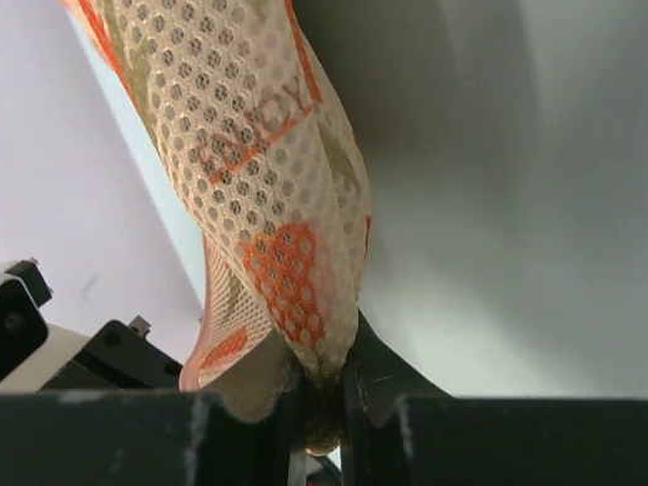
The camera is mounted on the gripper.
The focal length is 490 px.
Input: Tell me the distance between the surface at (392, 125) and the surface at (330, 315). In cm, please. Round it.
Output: 8
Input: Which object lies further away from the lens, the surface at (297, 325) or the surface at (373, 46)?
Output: surface at (373, 46)
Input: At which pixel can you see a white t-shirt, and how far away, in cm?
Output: No white t-shirt in this image.
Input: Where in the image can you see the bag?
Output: (236, 138)
